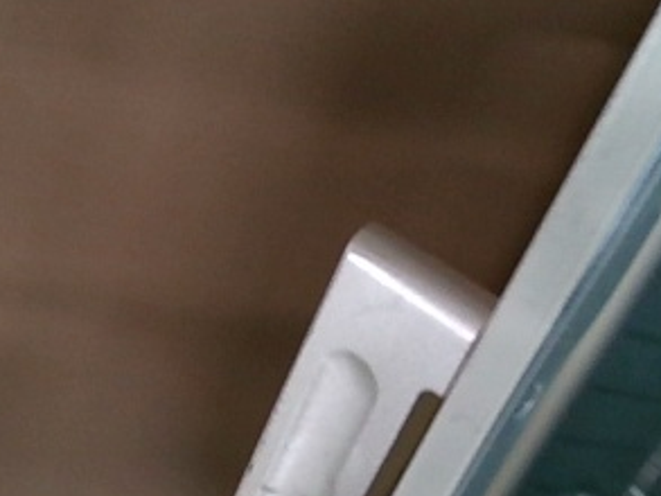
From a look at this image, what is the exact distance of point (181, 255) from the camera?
26.7 cm

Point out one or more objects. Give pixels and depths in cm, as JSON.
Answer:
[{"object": "silvery bar handle", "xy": [346, 409], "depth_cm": 16.5}, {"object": "oven door", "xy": [626, 215], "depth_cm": 12.1}]

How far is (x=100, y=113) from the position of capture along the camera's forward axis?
0.238m

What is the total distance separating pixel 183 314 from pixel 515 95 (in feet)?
0.409

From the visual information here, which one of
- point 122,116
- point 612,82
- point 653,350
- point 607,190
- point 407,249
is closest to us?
point 607,190

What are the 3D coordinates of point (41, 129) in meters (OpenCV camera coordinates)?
(-0.078, -0.032, 0.235)

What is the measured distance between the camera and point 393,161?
27.3 centimetres

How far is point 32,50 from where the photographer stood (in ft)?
0.737

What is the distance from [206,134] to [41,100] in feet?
0.151

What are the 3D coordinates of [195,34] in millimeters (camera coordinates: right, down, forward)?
(-36, -57, 236)

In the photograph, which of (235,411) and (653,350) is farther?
(235,411)

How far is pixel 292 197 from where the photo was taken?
26.8 cm

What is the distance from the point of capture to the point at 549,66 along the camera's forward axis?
274mm

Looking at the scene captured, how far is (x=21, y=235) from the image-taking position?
0.247 m

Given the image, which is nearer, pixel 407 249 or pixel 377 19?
pixel 407 249

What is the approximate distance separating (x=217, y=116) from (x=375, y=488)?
0.129m

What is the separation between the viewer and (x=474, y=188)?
28.8cm

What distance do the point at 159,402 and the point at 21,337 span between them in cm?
5.3
